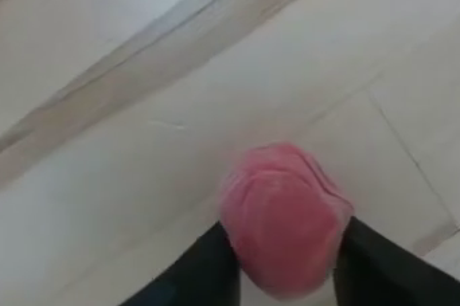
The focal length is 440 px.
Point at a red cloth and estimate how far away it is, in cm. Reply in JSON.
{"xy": [285, 210], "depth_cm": 9.6}
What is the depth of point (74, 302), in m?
0.12
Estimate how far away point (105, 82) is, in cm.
11.0
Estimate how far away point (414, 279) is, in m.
0.07
